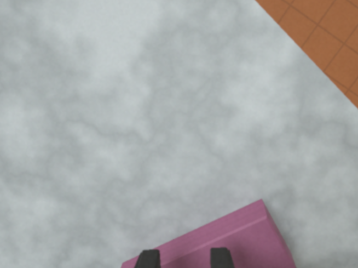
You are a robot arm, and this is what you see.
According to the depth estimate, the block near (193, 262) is 18.5 cm from the camera.
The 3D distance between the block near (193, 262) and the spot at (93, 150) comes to 7.7 cm.
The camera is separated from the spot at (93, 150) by 19.2 cm.
